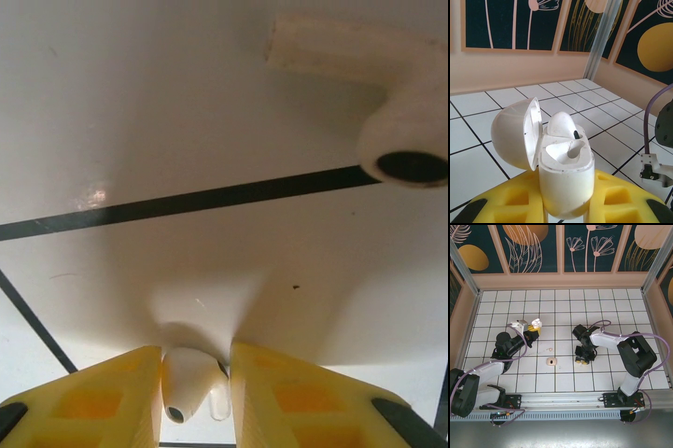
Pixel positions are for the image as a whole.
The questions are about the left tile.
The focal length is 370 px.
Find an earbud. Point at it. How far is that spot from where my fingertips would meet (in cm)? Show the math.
Where the fingertips would meet: at (195, 363), depth: about 9.3 cm
Earbud: at (188, 387), depth: about 8.6 cm
Ahead = object depth - fingertip depth = 8.6 - 9.3 = -0.7 cm
Right of the fingertips: about -0.2 cm
Down from the fingertips: about 0.3 cm
Straight-line distance = sqrt(ahead^2 + right^2 + down^2) = sqrt((-0.7)^2 + (-0.2)^2 + 0.3^2) = 0.8 cm
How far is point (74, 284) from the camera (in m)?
0.085
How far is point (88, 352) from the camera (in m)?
0.102
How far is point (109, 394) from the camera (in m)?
0.070
